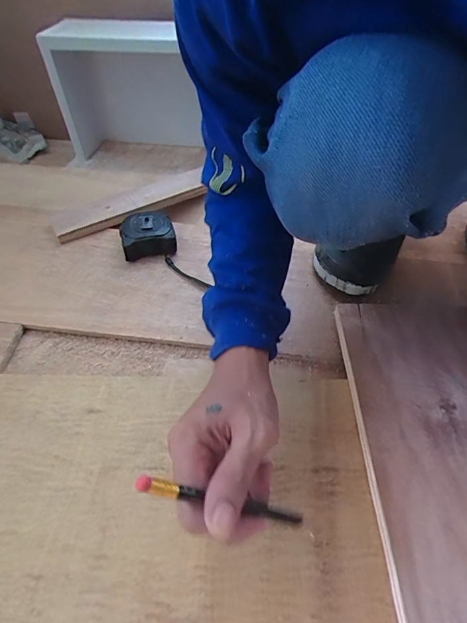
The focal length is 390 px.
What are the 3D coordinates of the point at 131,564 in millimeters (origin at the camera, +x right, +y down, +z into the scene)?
(-90, 223, 343)

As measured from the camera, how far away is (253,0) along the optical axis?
0.217 metres

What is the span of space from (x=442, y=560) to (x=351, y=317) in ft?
0.888

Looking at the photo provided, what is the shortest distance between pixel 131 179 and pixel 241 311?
0.566 metres

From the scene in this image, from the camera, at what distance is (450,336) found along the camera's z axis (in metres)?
0.490

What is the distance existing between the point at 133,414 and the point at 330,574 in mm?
247

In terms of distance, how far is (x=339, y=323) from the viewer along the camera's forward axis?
502 millimetres

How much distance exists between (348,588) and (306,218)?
31.5cm

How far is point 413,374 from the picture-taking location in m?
0.450

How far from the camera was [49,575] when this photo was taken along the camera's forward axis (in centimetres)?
33.7

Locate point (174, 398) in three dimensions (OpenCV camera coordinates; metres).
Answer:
(-0.068, 0.099, 0.447)

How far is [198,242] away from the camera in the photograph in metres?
0.664

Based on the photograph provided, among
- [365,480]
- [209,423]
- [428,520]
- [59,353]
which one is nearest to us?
[209,423]

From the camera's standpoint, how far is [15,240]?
633mm

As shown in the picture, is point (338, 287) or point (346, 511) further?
point (338, 287)

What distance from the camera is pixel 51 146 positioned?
103.9 cm

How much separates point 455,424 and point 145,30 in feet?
3.350

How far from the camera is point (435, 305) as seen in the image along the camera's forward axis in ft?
1.789

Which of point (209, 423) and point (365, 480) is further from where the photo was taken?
point (365, 480)

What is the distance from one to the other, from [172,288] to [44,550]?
1.154 feet

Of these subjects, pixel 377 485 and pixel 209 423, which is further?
pixel 377 485

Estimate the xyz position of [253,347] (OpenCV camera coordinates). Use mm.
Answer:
(16, 29, 320)

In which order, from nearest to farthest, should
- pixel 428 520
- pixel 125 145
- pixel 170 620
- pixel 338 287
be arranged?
pixel 170 620 < pixel 428 520 < pixel 338 287 < pixel 125 145
